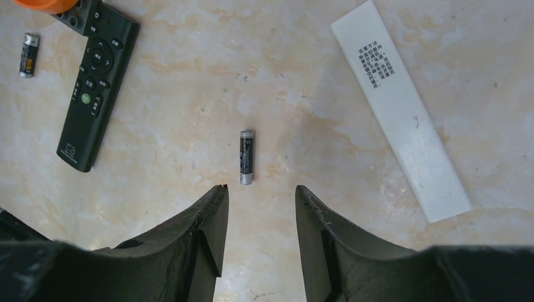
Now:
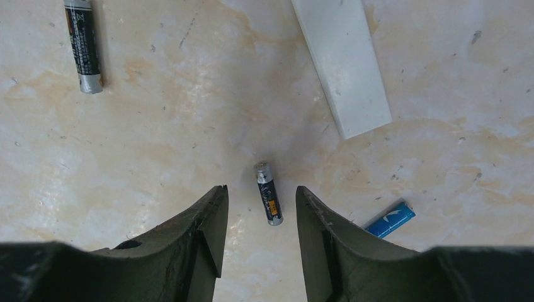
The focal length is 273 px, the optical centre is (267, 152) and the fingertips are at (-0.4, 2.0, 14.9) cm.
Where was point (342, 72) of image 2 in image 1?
[423, 170]
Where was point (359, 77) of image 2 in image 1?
[438, 174]
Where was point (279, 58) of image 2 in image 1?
[373, 161]
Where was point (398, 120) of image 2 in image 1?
[480, 208]
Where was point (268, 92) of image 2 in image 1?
[365, 185]
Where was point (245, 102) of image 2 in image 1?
[347, 192]
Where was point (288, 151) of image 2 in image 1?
[382, 230]
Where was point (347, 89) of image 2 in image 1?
[428, 182]
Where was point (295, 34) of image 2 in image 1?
[384, 145]
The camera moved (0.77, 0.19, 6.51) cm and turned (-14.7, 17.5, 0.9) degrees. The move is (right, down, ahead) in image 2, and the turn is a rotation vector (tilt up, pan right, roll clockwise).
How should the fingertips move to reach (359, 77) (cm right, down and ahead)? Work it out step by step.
In image 1: (438, 174)
Lens distortion: small
With the camera's turn undone = (438, 174) rotated by (14.7, -17.5, -0.9) degrees = (339, 103)
Parallax in y = 103 − 77 = 26 px
Pixels from centre = 103 − 152 = -49 px
Depth = (focal length × move down − pixels from centre × move ahead) / parallax = (273 × 0.19 − (-49) × 6.51) / 26 = (51.87 − (-318.99)) / 26 = 370.86 / 26 = 14.3 cm
Right of the camera = (x − centre x) × depth / focal length = (359 − 267) × 14.3 / 273 = 4.8 cm
Down from the camera = (y − centre y) × depth / focal length = (77 − 152) × 14.3 / 273 = -3.9 cm
From the fingertips = (right, down, depth) − fingertips = (4.8, -3.9, 14.3) − (-0.4, 2.0, 14.9) = (5.2, -5.9, -0.6) cm
Between the fingers? no
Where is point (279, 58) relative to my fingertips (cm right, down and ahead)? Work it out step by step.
In image 1: (373, 161)
Lens distortion: small
With the camera's turn undone = (373, 161) rotated by (14.7, -17.5, -0.9) degrees = (285, 90)
Parallax in y = 90 − 58 = 32 px
Pixels from centre = 90 − 152 = -62 px
Depth = (focal length × move down − pixels from centre × move ahead) / parallax = (273 × 0.19 − (-62) × 6.51) / 32 = (51.87 − (-403.62)) / 32 = 455.49 / 32 = 14.2 cm
Right of the camera = (x − centre x) × depth / focal length = (279 − 267) × 14.2 / 273 = 0.6 cm
Down from the camera = (y − centre y) × depth / focal length = (58 − 152) × 14.2 / 273 = -4.9 cm
From the fingertips = (right, down, depth) − fingertips = (0.6, -4.9, 14.2) − (-0.4, 2.0, 14.9) = (1.0, -6.9, -0.7) cm
Between the fingers? no
